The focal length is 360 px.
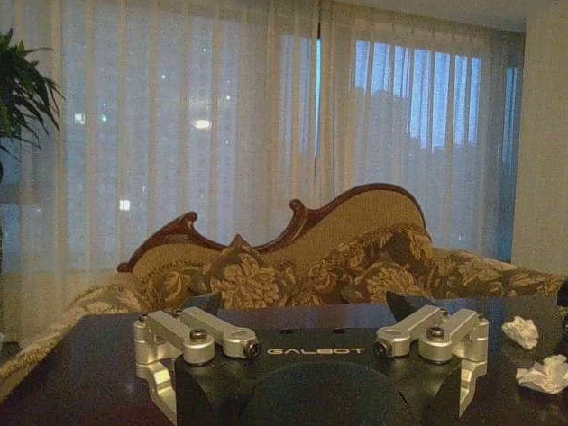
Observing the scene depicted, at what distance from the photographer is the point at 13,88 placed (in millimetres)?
1532

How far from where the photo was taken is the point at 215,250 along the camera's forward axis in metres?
1.83

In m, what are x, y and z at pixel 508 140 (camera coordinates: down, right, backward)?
(-0.604, 1.883, -2.948)

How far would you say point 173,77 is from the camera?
2.35m

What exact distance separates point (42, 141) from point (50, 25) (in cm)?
69.8

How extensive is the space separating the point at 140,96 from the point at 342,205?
148.3 centimetres

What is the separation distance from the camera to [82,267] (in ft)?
7.55

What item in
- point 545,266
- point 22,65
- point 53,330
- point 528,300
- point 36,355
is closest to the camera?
point 528,300

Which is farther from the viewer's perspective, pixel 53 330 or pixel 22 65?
pixel 22 65

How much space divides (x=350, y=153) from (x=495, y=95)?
1372 mm

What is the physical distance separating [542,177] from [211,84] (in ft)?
7.36

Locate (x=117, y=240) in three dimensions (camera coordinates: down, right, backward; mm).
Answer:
(185, -1099, -2346)

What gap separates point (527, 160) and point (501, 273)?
127.3cm

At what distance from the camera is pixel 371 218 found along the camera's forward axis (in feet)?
6.47

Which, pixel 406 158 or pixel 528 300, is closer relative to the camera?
pixel 528 300

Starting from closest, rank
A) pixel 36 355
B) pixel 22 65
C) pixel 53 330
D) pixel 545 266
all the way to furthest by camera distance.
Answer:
pixel 36 355 → pixel 53 330 → pixel 22 65 → pixel 545 266

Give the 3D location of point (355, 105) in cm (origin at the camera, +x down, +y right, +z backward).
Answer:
(-81.1, 54.2, -268.7)

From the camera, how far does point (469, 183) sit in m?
2.91

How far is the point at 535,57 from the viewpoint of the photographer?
2.31 m

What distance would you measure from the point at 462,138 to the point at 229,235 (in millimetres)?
2034

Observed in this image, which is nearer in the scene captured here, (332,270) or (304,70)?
(332,270)

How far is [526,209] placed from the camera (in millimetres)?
2353

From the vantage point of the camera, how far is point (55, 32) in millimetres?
2157
